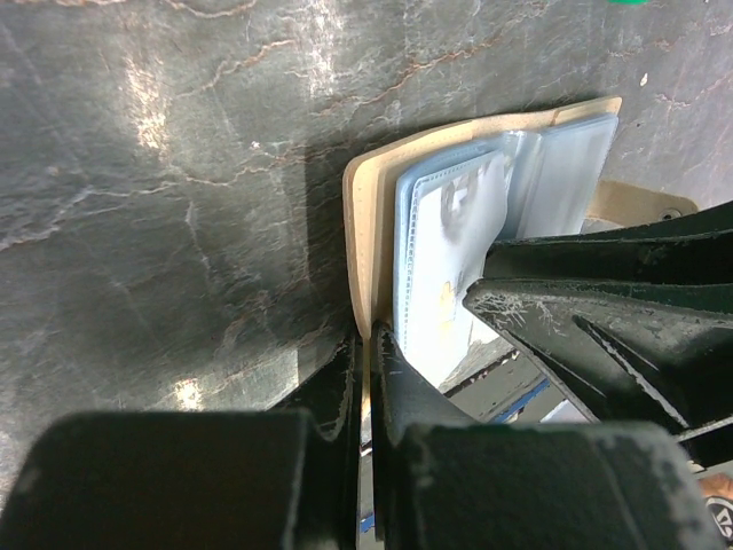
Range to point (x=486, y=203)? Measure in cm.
That's 15.1 centimeters.
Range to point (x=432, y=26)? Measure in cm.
That's 11.5 centimeters.
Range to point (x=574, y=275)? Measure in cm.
That's 16.4 centimeters.
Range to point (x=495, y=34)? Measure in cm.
That's 13.2 centimeters.
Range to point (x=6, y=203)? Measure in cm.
That's 7.3 centimeters.
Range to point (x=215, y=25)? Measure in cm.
That's 8.2 centimeters.
